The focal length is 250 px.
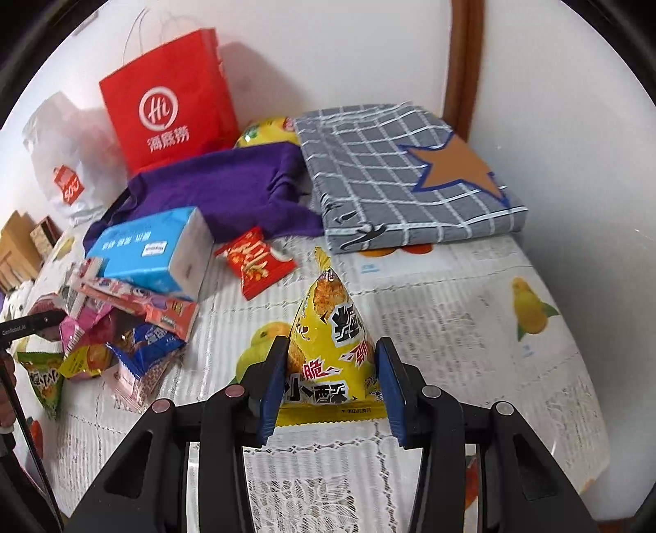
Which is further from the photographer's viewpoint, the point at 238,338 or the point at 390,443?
the point at 238,338

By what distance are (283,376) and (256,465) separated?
0.308 feet

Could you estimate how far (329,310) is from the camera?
9.7 cm

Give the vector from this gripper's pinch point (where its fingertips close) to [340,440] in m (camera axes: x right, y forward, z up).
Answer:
(0.004, 0.010, -0.068)

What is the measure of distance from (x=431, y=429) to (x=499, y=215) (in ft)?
0.90

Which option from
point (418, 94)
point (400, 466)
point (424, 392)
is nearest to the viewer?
point (424, 392)

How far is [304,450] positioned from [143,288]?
0.623 ft

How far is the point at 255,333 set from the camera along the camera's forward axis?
0.20 meters

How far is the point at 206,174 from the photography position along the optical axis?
377 mm

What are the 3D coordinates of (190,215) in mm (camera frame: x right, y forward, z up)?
(-138, 212, 61)

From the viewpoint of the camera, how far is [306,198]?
30.8 cm

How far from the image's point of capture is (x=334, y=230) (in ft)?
0.71

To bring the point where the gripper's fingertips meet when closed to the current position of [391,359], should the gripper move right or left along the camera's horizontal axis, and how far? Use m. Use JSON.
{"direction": "right", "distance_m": 0.022}

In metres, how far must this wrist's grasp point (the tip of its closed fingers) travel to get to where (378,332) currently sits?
0.07

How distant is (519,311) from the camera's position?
7.57 inches

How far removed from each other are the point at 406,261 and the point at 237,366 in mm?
177

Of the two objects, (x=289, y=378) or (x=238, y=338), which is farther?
(x=238, y=338)

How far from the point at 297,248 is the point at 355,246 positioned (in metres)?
0.06

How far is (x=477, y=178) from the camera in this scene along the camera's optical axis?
27.9 centimetres

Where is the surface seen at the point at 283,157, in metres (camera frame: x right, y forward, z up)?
(-0.073, 0.334, 0.177)

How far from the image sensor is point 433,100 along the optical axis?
432 millimetres

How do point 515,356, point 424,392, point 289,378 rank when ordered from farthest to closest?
point 515,356, point 289,378, point 424,392

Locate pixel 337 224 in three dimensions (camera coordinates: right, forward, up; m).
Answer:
(0.004, 0.220, 0.047)

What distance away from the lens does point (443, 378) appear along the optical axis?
0.16 meters

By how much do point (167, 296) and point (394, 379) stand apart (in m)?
0.20

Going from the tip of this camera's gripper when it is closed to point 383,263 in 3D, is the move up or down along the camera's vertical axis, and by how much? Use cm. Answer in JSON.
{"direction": "up", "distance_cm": 5.1}
